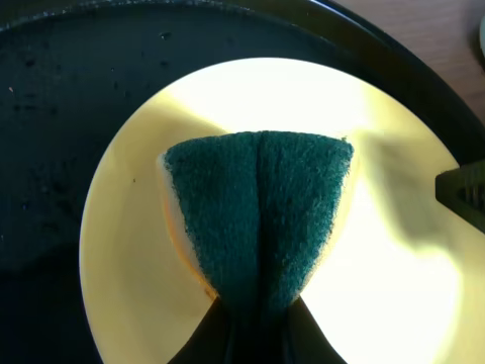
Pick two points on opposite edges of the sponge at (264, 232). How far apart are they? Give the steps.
True size: about 4.4 cm
Endpoints: (252, 132), (276, 318)
Size in the image = sqrt((276 - 252)^2 + (318 - 132)^2) = 188 px
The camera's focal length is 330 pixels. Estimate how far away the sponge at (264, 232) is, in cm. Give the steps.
Distance from the camera = focal length * true size / size in the image = 330 * 4.4 / 188 = 7.7 cm
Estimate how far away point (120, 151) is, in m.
0.147
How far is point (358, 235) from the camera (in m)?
0.177
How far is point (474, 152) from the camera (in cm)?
21.8
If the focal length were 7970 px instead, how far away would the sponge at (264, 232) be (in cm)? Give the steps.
Distance from the camera = focal length * true size / size in the image = 7970 * 4.4 / 188 = 186.5 cm
